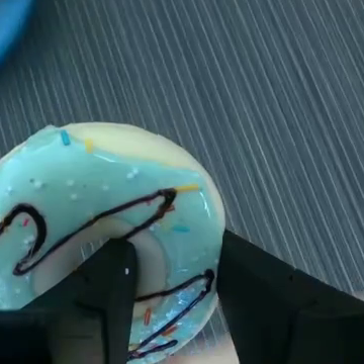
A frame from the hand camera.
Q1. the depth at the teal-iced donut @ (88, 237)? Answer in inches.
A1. 3.4 in

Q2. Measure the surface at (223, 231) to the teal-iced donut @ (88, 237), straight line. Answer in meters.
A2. 0.038 m

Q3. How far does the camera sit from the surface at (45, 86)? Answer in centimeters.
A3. 24.2 cm

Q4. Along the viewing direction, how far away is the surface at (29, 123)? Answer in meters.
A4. 0.239 m

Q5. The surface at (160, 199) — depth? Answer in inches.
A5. 3.4 in

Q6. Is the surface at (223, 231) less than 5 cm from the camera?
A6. no

